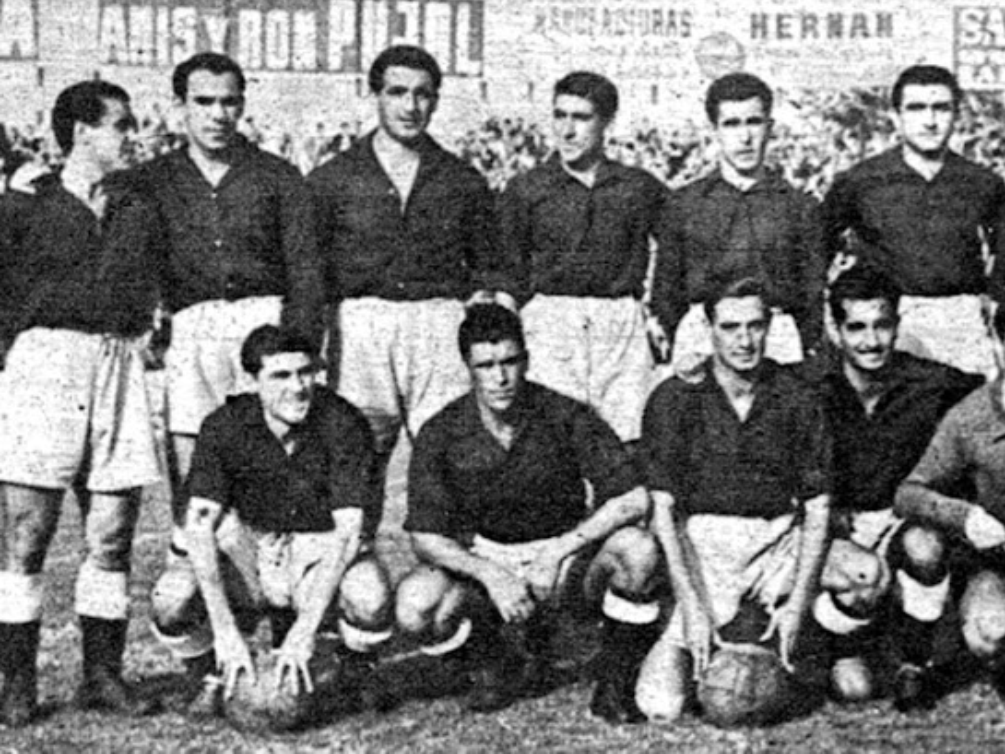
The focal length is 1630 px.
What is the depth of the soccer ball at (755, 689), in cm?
372.9
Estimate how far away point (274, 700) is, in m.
3.68
